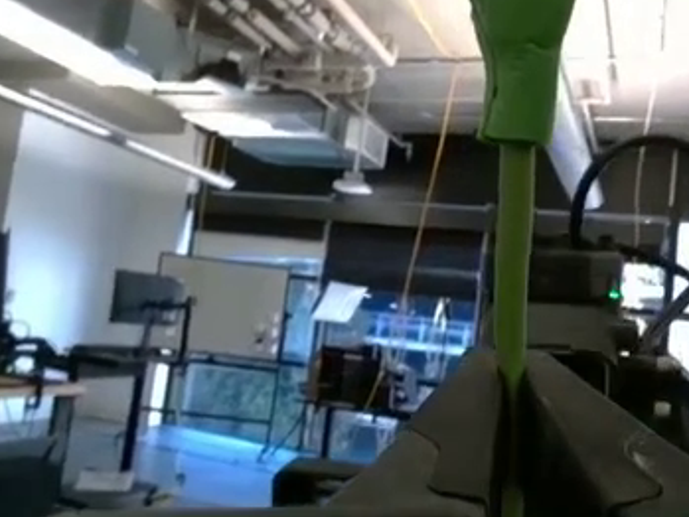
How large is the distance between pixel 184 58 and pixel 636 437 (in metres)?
3.59

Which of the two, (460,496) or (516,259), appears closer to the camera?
(460,496)

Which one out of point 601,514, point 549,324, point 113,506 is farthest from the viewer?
point 113,506

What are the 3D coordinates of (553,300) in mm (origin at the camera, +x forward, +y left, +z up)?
(271, -92, -19)

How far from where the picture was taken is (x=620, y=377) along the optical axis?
0.21 metres

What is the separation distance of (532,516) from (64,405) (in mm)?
3854

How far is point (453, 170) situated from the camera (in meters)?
4.87

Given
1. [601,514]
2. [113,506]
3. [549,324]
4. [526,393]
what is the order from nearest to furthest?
[601,514], [526,393], [549,324], [113,506]

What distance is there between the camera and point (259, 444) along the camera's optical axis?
4.83 meters

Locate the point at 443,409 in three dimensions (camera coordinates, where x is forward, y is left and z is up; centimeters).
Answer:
(7.9, -1.2, -1.9)

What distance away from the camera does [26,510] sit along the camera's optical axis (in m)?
3.11

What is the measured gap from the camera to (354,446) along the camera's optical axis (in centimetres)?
451.7

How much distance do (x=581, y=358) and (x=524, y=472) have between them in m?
0.13

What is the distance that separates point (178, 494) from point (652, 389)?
4328 mm

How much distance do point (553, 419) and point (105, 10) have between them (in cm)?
334.1

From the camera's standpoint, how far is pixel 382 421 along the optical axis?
174.35 inches

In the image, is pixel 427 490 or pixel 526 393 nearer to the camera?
pixel 427 490

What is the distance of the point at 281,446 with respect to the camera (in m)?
4.77

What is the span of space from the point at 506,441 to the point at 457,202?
483.1cm

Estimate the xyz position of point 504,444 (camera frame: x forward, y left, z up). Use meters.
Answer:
(0.079, -0.020, -0.024)

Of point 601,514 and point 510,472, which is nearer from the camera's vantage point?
point 601,514

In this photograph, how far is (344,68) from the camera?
12.288 feet

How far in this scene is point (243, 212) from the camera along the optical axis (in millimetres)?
5273
